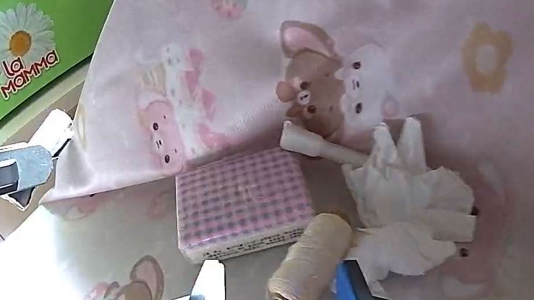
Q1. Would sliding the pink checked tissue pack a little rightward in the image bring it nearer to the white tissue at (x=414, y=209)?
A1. yes

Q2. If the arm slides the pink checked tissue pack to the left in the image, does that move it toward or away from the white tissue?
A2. away from

